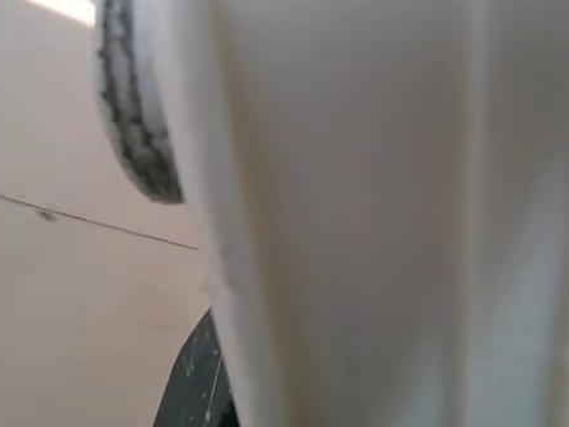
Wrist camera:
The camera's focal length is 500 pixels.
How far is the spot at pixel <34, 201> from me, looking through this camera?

About 0.195 m.

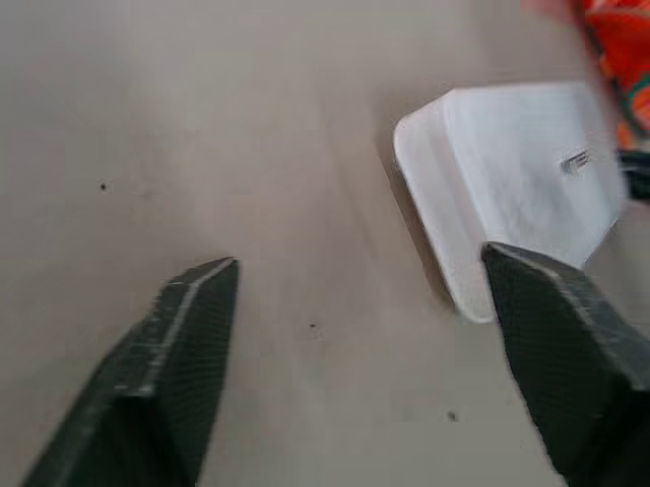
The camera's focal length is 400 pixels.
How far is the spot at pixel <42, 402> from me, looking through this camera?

About 0.076 m.

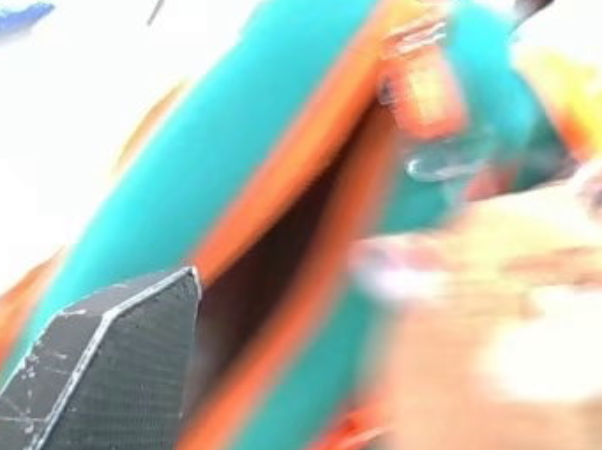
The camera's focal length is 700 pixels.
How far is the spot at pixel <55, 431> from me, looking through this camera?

About 0.063 m.

